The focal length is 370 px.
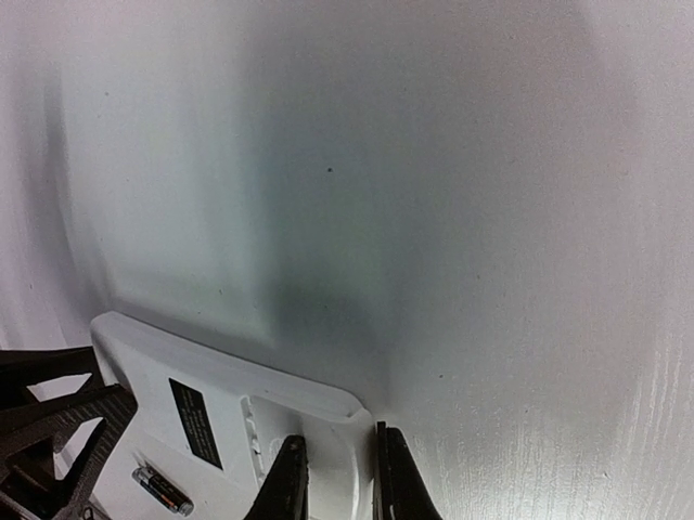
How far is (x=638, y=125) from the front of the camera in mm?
55

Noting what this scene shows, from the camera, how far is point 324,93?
0.276 ft

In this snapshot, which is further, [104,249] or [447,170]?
[104,249]

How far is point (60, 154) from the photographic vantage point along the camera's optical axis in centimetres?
15.2

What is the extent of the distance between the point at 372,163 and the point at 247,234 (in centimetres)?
4.3

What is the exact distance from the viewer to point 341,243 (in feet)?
0.305

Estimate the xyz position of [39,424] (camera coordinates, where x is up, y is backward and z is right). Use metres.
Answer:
(-0.063, -0.102, -0.115)

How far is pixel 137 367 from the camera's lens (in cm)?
12.5

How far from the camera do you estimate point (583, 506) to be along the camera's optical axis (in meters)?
0.079

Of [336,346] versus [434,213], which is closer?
[434,213]

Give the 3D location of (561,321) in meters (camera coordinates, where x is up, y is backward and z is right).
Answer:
(-0.014, -0.073, 0.050)

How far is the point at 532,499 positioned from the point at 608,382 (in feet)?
0.152

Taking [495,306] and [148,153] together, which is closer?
[495,306]

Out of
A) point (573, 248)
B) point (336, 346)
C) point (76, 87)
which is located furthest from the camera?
point (76, 87)

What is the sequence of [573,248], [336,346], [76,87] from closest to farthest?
[573,248], [336,346], [76,87]

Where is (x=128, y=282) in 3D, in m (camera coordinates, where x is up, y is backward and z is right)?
(-0.009, -0.143, -0.091)

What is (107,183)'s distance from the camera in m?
0.135

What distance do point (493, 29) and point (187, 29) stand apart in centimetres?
9.2

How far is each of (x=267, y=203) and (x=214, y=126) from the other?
0.098 ft

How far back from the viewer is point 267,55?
3.46 inches

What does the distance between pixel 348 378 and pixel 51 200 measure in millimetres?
193

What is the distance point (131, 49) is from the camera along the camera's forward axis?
0.111m

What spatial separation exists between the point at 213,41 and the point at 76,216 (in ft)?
0.396
